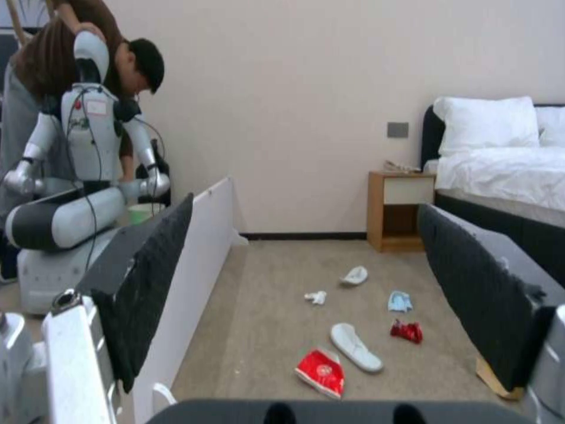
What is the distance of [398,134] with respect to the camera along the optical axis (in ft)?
7.755

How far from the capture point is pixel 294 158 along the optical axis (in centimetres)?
234.8

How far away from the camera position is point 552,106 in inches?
89.96

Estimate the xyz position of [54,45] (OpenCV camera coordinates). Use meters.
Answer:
(-1.267, -0.692, 1.588)

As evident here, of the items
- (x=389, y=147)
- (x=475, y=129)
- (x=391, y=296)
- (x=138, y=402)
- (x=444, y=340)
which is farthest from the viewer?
(x=389, y=147)

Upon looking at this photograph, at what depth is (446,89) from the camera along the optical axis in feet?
7.602

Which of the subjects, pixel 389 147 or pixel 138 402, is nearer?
pixel 138 402

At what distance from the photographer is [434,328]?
126.2 cm

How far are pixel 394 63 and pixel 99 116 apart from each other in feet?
6.769

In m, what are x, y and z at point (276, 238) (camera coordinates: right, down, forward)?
(-0.051, 0.169, 2.446)

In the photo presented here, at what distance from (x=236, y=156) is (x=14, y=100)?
4.435 feet

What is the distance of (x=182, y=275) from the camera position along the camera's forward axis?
1023 millimetres

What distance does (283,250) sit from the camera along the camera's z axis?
2.202 meters

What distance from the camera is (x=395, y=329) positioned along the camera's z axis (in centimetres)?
120.2

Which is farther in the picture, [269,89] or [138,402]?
[269,89]

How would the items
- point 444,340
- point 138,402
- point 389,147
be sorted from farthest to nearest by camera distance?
point 389,147
point 444,340
point 138,402

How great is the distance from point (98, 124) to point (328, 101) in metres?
1.587

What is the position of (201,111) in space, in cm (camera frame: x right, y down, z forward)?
(-63.8, -59.6, 226.3)

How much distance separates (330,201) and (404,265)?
71.3 cm

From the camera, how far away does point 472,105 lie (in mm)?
2179

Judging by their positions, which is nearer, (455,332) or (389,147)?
(455,332)

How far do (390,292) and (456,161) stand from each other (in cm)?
88.1

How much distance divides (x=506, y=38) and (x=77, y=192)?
307.8 cm
